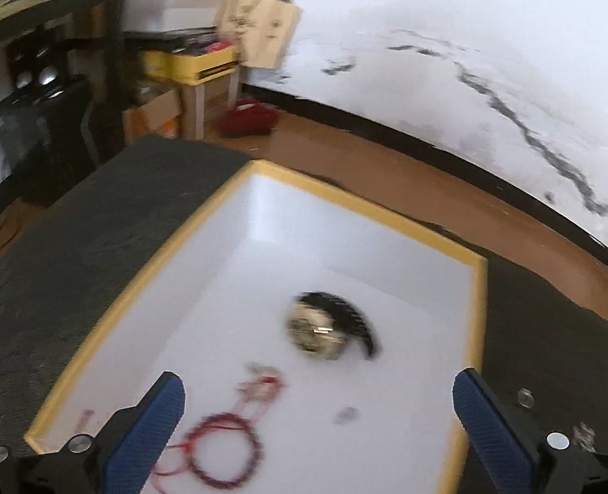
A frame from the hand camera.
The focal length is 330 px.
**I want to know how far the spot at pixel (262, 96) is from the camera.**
Depth: 1596 mm.

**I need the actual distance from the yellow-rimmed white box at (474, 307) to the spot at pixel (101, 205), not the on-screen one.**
That's roughly 452 mm.

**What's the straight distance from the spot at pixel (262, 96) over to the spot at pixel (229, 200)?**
Around 1505 mm, point to point.

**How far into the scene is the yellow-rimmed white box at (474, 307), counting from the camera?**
Roughly 250 mm.

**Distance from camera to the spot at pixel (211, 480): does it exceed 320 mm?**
no

